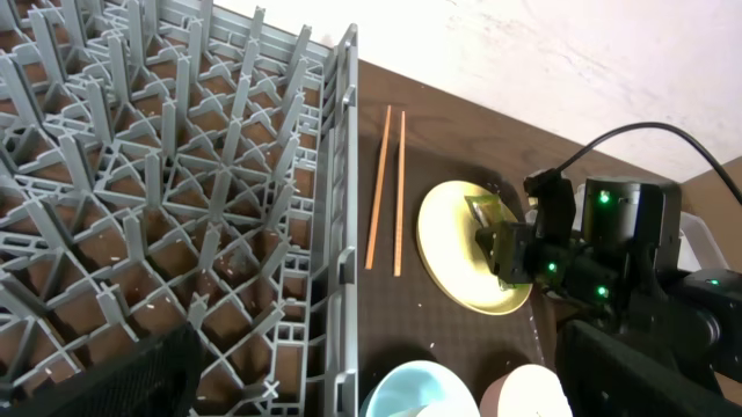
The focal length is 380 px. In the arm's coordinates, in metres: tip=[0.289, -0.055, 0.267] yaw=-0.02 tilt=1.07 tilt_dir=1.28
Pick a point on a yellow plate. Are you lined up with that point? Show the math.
Yellow plate: at (452, 255)
Spot straight below the gripper: (221, 406)
Offset right in the picture ≈ 0.242 m
Offset up in the picture ≈ 0.182 m
Picture right, in the arm's axes = (cos(yaw), sin(yaw)) = (cos(-0.02), sin(-0.02)) = (1.000, -0.020)
Picture up, in the arm's axes = (-sin(yaw), cos(yaw)) = (0.020, 1.000)
Move = offset right * picture right + offset up * picture up = 0.242 * (1.000, -0.020) + 0.182 * (0.020, 1.000) = (0.246, 0.177) m
Target = tip + move = (0.289, -0.055) + (0.246, 0.177) = (0.535, 0.122) m
Length of the move = sqrt(0.246^2 + 0.177^2) = 0.303 m
Lined up (within 0.02 m)? 0.303 >= 0.02, so no
